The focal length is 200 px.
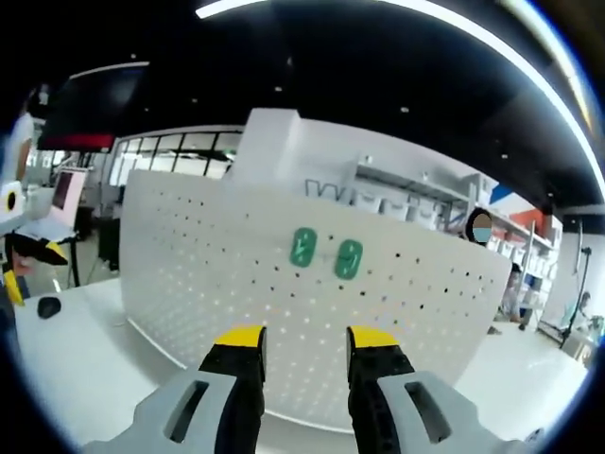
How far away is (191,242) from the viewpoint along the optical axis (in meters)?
0.26

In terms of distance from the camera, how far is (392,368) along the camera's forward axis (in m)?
0.06

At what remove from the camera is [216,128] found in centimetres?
335.2

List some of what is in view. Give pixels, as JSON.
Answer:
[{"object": "monitor", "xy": [68, 189]}]

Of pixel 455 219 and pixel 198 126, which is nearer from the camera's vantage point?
pixel 455 219

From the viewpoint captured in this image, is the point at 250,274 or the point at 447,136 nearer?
the point at 250,274

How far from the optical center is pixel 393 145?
242.3cm

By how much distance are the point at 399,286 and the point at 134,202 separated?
1.548 ft

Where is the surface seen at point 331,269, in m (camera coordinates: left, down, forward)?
(-0.028, 0.039, 0.217)

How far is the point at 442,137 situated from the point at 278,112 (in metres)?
2.37

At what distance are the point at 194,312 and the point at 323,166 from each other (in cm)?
259.6

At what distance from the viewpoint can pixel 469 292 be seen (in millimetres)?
183

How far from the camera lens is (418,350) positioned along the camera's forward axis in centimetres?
19.9

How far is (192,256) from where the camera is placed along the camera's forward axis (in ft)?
0.84

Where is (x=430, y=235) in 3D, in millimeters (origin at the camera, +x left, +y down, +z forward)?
(-140, 3, 193)

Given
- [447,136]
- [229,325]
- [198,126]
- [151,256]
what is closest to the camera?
[229,325]

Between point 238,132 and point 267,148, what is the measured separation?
49.68 inches

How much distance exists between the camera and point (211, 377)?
5.0cm
